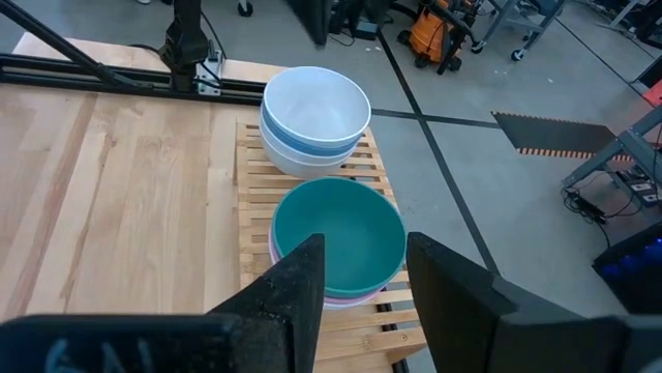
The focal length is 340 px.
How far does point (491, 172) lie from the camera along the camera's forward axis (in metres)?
2.362

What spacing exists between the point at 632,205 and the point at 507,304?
3.334 meters

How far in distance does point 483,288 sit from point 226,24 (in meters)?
3.021

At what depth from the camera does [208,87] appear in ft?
2.678

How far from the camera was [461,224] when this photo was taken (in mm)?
1984

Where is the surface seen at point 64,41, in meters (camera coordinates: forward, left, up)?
(0.657, 0.525, 0.292)

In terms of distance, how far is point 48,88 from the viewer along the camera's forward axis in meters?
0.716

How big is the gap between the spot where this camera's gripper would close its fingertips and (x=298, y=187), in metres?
0.284

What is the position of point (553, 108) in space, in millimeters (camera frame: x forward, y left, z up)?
(3221, -2145, 791)

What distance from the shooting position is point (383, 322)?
428mm

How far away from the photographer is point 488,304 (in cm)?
6.2

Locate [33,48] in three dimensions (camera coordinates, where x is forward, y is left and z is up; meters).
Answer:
(0.757, 0.675, 0.322)

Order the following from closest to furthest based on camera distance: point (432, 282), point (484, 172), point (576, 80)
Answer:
point (432, 282), point (484, 172), point (576, 80)

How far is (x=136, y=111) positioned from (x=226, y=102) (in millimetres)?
199

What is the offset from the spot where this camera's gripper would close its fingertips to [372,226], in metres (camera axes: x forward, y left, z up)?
(0.302, -0.040, -0.025)

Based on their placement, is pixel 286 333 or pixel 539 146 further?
pixel 539 146

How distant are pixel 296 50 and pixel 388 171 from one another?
1.323 m

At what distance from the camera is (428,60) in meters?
3.062

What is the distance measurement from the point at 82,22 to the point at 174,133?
2.109m

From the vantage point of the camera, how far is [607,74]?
13.565 ft

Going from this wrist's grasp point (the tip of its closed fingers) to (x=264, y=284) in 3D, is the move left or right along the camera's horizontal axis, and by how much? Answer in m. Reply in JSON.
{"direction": "left", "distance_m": 0.025}

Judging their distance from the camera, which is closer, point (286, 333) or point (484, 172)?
point (286, 333)

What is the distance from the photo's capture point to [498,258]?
6.250 ft

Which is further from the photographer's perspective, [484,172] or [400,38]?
[400,38]

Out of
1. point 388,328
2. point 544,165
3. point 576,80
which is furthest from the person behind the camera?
point 576,80

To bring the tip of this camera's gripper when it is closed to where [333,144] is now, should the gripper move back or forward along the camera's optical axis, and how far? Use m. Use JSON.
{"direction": "forward", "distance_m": 0.331}

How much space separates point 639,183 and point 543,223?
736mm
